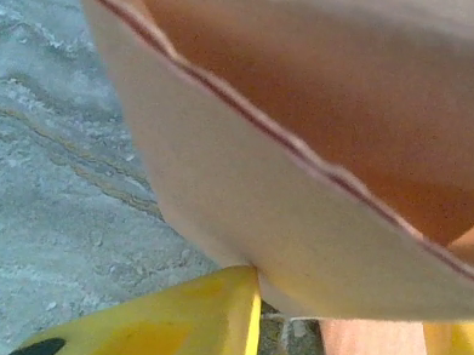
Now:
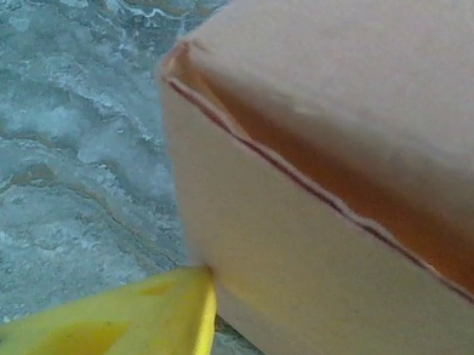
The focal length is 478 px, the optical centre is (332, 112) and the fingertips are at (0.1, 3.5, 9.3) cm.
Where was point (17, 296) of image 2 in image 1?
out of view
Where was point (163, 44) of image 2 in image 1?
out of view
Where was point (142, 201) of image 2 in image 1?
[66, 111]
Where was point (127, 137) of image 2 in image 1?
[34, 47]
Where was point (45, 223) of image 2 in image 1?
out of view
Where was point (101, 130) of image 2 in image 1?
out of view
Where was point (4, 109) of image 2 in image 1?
out of view
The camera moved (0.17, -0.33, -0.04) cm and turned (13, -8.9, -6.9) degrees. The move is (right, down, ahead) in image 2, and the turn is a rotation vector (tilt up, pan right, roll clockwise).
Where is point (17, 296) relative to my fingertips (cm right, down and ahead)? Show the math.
Same point in image 1: out of view, so can't triangulate
Depth ≈ 11.7 cm
Right of the camera = (x - centre x) × depth / focal length = (17 - 332) × 11.7 / 478 = -7.7 cm
Down from the camera = (y - centre y) × depth / focal length = (296 - 112) × 11.7 / 478 = 4.5 cm
From the fingertips = (right, down, depth) - fingertips = (-7.7, 4.5, 11.7) - (0.1, 3.5, 9.3) = (-7.8, 1.0, 2.4) cm
Between the fingers? no
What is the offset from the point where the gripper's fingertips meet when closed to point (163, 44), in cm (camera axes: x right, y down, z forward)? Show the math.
Same point in image 1: out of view, so can't triangulate
Depth ≈ 16.5 cm
Right of the camera = (x - centre x) × depth / focal length = (163 - 332) × 16.5 / 478 = -5.8 cm
Down from the camera = (y - centre y) × depth / focal length = (44 - 112) × 16.5 / 478 = -2.3 cm
From the fingertips = (right, down, depth) - fingertips = (-5.8, -2.3, 16.5) - (0.1, 3.5, 9.3) = (-5.9, -5.8, 7.2) cm
Between the fingers? no
